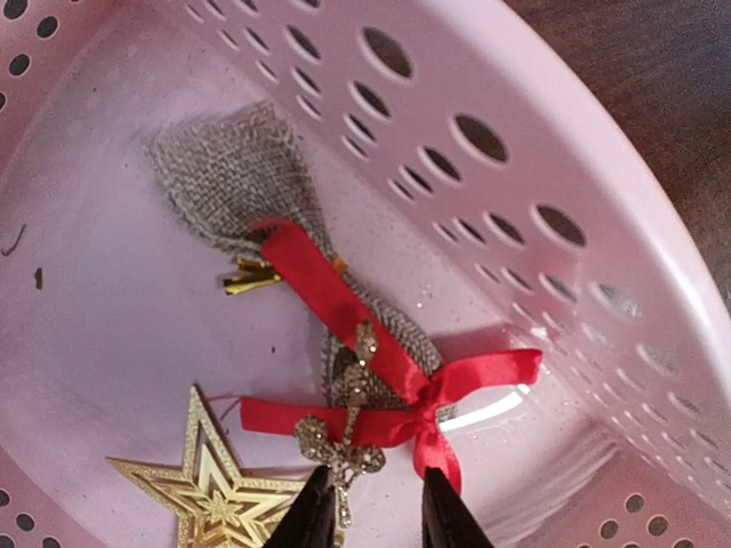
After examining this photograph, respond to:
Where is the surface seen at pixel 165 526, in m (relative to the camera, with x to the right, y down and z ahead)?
(-0.083, 0.096, 0.116)

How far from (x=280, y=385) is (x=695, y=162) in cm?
18.4

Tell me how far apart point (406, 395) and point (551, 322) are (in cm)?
4.6

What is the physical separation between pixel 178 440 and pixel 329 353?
0.06m

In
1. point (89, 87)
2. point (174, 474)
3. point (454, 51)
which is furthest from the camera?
point (174, 474)

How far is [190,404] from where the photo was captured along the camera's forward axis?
0.11m

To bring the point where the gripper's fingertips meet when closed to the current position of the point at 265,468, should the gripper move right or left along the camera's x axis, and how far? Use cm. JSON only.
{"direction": "left", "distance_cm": 3.8}

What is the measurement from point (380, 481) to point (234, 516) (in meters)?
0.06

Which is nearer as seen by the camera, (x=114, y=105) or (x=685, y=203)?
(x=114, y=105)

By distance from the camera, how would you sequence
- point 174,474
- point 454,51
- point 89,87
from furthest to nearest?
1. point 174,474
2. point 89,87
3. point 454,51

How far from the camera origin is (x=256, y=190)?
10.2 cm

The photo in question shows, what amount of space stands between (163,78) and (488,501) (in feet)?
0.61

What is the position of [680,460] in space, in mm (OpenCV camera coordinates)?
(85, 49, 76)

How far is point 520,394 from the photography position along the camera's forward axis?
0.12 meters

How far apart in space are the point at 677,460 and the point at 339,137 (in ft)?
0.41

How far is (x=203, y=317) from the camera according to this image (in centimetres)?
10.7

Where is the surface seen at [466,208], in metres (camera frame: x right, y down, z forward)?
(0.016, -0.013, 0.065)

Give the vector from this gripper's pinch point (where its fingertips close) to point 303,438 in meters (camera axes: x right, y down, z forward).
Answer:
(-0.022, -0.009, 0.011)

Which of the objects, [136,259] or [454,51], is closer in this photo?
[454,51]

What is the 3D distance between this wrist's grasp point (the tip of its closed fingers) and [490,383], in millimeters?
44

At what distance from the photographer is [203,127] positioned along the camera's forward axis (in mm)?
99

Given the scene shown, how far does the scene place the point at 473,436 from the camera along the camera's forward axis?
121 millimetres

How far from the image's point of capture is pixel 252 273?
0.11m

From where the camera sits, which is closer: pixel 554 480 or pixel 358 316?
pixel 358 316

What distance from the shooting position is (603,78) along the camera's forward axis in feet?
0.36

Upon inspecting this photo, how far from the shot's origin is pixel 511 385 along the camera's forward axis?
0.362ft

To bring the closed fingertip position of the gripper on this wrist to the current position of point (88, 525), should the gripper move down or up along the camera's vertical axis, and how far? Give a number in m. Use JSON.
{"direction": "down", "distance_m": 0.051}
